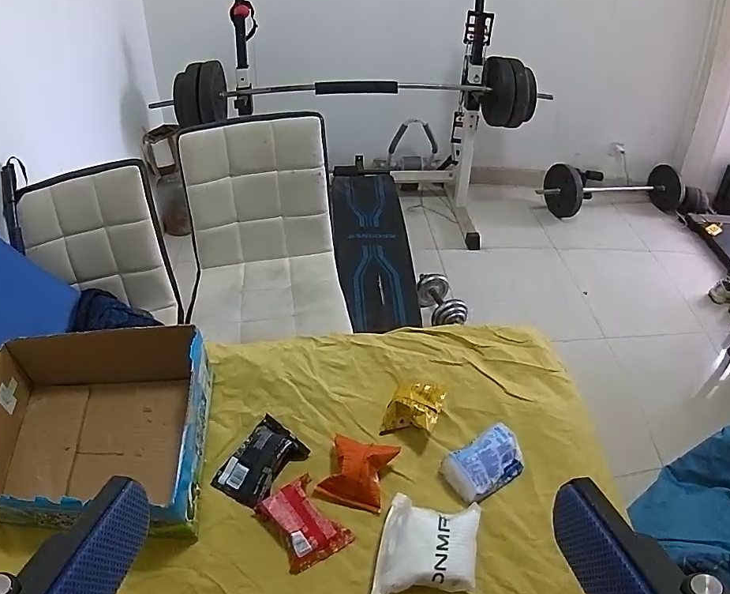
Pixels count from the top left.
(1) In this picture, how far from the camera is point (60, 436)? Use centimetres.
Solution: 57.8 centimetres
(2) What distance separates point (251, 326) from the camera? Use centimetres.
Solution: 117.3 centimetres
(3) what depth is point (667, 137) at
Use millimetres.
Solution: 2356 millimetres
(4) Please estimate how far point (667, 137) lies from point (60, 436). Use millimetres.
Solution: 3052 millimetres
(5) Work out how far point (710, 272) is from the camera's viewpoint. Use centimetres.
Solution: 211.2 centimetres
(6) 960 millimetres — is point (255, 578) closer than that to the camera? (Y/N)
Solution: Y
